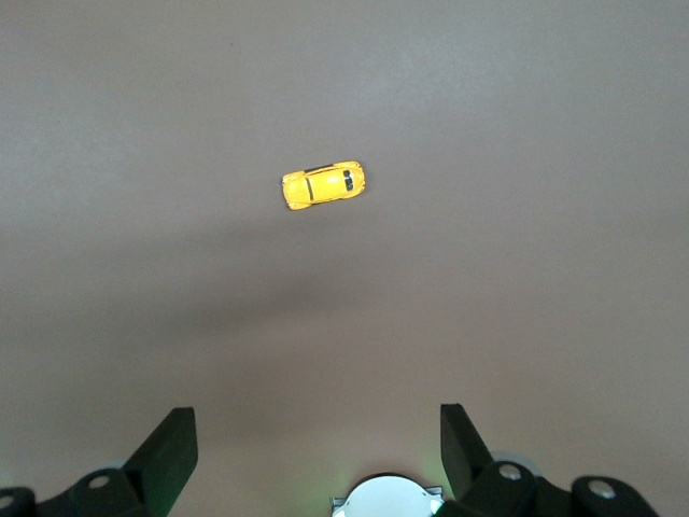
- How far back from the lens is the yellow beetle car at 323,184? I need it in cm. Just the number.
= 50.5
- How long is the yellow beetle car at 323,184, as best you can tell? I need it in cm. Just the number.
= 10.3
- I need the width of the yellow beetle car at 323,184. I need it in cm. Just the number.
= 4.2
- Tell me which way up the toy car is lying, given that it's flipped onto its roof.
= It's not flipped; its roof faces up.
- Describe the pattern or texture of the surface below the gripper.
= Plain and smooth, with soft shadows
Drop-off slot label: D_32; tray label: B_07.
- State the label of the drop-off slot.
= The drop-off slot is labelled D_32.
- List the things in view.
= A yellow toy car, a plain grey surface, black gripper fingers and a pale rounded part between them
